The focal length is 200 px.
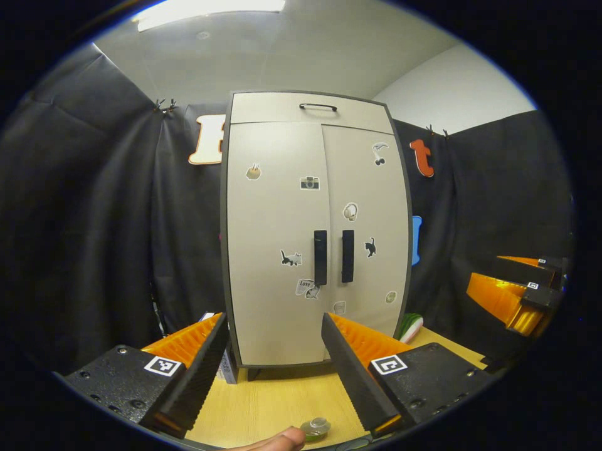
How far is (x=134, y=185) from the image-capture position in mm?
573

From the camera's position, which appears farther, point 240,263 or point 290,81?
point 290,81

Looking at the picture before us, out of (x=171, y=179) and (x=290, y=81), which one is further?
(x=290, y=81)

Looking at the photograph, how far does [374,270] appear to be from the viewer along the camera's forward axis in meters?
0.476

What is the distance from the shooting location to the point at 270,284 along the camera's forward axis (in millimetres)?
451

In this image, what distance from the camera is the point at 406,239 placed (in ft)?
1.606

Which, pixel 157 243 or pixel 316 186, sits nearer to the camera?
pixel 316 186

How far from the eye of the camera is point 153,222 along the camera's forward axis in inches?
27.52

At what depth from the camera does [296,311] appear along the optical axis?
46.1 centimetres

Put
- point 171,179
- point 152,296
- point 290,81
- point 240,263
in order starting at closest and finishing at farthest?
point 240,263 → point 152,296 → point 171,179 → point 290,81

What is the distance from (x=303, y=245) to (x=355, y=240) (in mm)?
126

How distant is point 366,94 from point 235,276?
2.357 m

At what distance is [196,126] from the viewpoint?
76.4cm

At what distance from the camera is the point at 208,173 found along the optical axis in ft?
2.585

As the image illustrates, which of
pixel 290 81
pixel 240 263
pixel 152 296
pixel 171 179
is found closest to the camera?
pixel 240 263

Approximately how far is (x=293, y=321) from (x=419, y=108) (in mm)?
1932

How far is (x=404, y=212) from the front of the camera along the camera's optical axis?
1.603 feet

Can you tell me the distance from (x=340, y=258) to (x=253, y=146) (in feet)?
1.238

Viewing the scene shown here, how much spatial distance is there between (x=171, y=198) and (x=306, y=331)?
807 mm

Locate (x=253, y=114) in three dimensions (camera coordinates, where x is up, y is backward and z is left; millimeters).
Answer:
(357, -471, 123)

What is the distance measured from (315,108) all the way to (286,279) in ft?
1.780

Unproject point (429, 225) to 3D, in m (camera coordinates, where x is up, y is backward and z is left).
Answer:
(0.001, -0.866, -0.653)

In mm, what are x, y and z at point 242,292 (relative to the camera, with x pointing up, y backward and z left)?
(-185, -442, 137)
